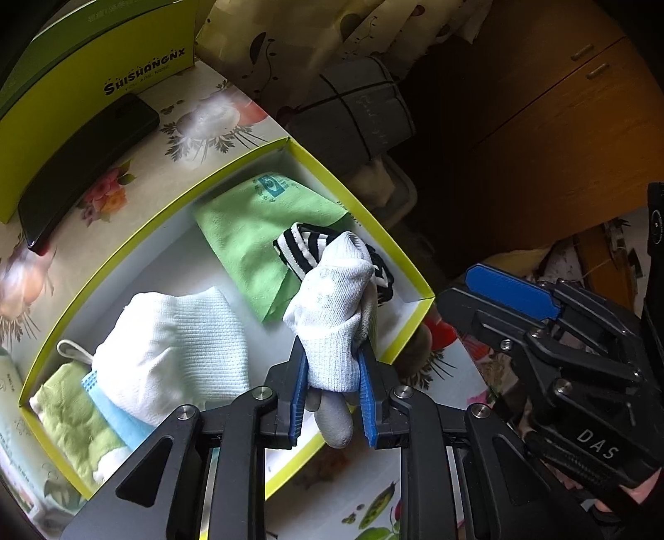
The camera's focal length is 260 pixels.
**Question:** How far into the scene is the black-and-white striped sock located at (303, 249), counting from the camera (mm)? Roughly is fine. Answer in a sentence.
**Answer:** By my estimate, the black-and-white striped sock located at (303, 249) is 141 millimeters from the camera.

**Question:** The white knit sock located at (178, 332) is less than 58 millimeters from camera, true?
**Answer:** No.

**Question:** For this image, determine the depth of the white knit glove located at (332, 299). Measure in mm. Roughly is fine. Answer in a sentence.
**Answer:** The camera is separated from the white knit glove located at (332, 299) by 102 millimeters.

**Question:** Depth to the green cloth located at (249, 233), please. Measure in mm. Roughly is fine. Answer in a sentence.
**Answer:** In camera coordinates, the green cloth located at (249, 233) has a depth of 147 millimeters.

